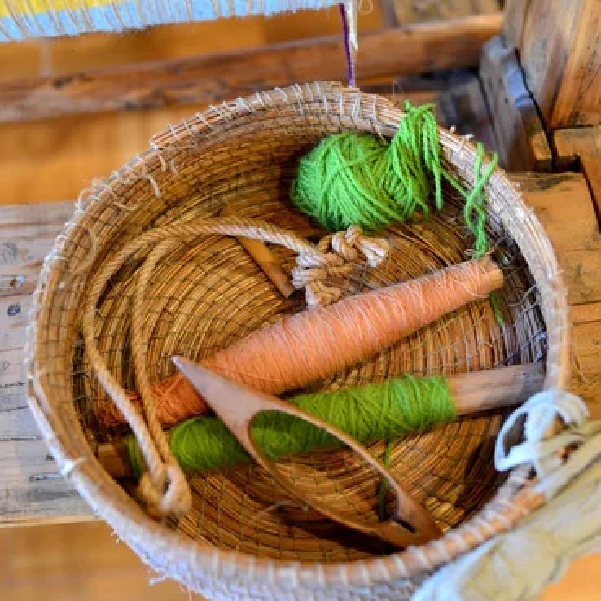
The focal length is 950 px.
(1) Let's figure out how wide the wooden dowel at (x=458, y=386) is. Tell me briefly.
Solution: Looks like 2.3 centimeters.
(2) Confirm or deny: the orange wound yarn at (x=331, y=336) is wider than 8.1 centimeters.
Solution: no
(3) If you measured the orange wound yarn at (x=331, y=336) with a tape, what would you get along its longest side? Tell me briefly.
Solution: It's about 25.5 centimeters long.
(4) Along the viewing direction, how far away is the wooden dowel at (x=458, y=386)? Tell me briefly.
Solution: The wooden dowel at (x=458, y=386) sits about 65.4 centimeters away.
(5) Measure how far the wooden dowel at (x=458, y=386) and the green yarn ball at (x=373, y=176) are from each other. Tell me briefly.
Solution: Just about 15.8 centimeters.
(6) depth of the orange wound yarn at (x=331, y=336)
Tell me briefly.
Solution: 66.5 centimeters.
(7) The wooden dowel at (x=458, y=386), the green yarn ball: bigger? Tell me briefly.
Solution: Looks like the wooden dowel.
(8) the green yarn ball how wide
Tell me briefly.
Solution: It measures about 6.9 centimeters.
